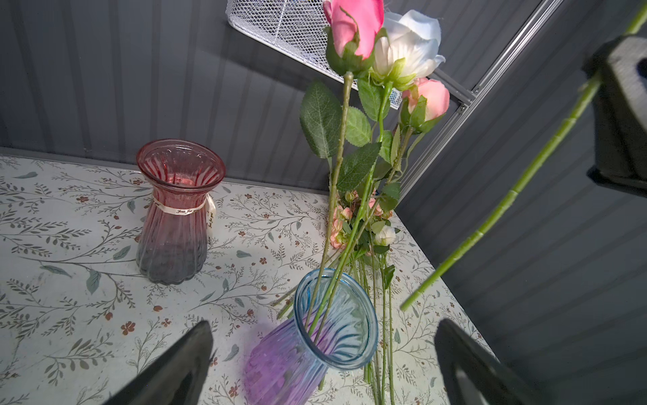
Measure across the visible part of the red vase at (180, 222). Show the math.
Actual span ~ 22.0 cm
Opposite edges: (180, 282), (181, 140)
Span in the image = sqrt((181 - 180)**2 + (282 - 140)**2) = 142 px
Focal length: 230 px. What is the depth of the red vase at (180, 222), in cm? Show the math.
Depth = focal length * actual span / span in the image = 230 * 22.0 / 142 = 35.6 cm
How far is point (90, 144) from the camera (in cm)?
49.0
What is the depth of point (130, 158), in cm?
53.8
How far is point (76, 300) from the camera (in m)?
0.32
